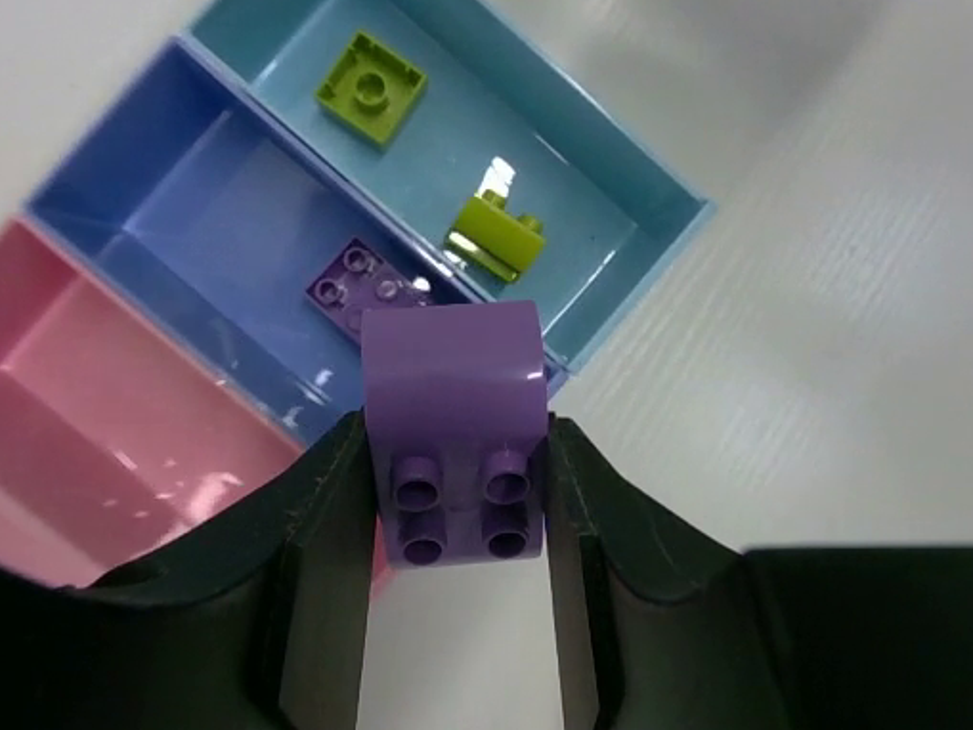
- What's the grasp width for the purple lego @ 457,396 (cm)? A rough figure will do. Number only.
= 3
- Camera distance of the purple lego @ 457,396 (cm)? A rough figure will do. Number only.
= 13
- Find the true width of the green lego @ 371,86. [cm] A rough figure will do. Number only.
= 3
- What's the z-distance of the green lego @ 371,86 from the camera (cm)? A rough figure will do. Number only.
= 29
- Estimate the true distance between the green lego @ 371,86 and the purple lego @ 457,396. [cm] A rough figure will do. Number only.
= 20
